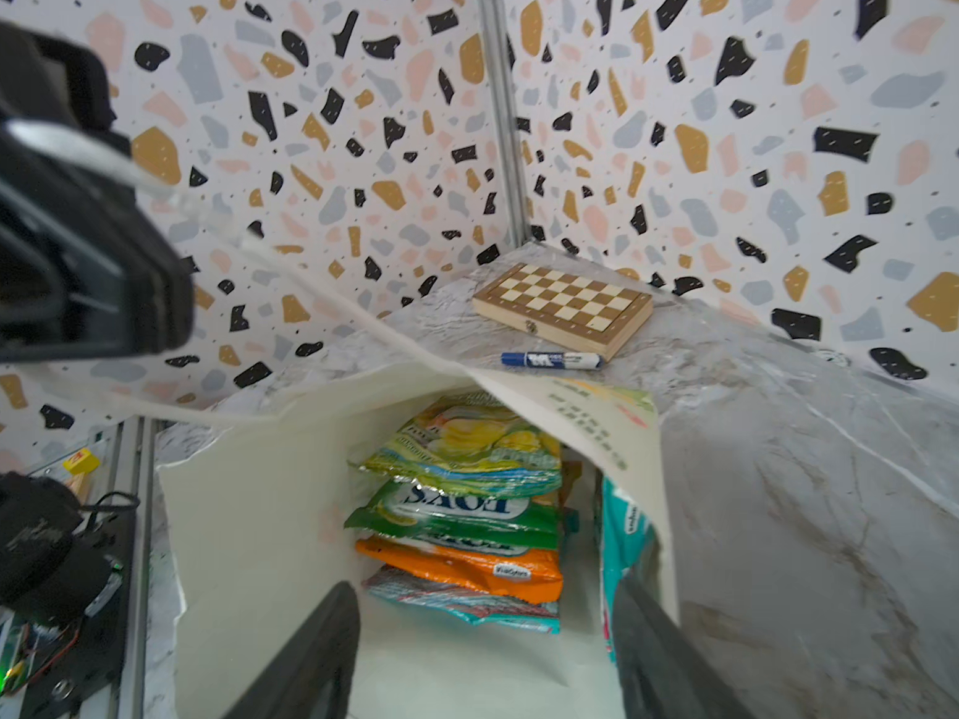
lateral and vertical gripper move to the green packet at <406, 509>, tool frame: 2.1 inches to the left, 4.5 inches down
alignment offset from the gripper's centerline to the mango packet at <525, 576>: 0.9 inches to the right, 5.0 inches down
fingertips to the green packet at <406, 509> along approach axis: 5.6 inches
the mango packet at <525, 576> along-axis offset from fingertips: 4.2 inches
